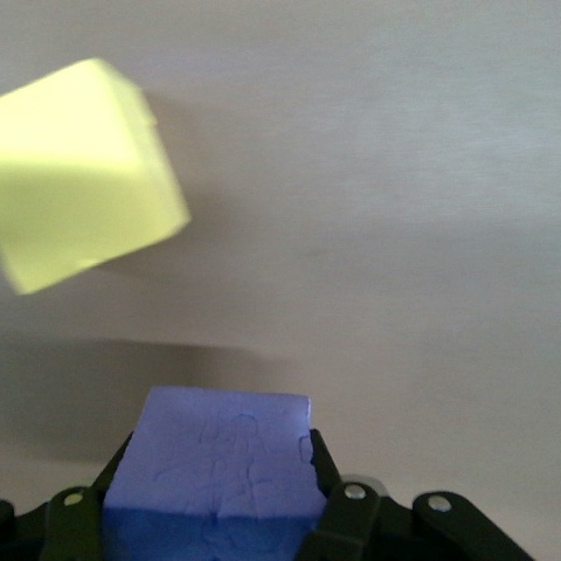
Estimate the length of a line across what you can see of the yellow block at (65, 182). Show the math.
Real span: about 6.1 cm
Edge pixels: (24, 87), (100, 262)
Apparent span = sqrt((100 - 24)^2 + (262 - 87)^2) = 191 px
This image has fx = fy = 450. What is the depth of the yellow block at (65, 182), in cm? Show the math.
Depth = focal length * real span / apparent span = 450 * 6.1 / 191 = 14.4 cm
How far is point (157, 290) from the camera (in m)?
0.221
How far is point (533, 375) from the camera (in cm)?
23.3
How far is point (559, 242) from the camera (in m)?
0.217
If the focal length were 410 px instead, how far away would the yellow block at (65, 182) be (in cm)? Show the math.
Depth = focal length * real span / apparent span = 410 * 6.1 / 191 = 13.1 cm
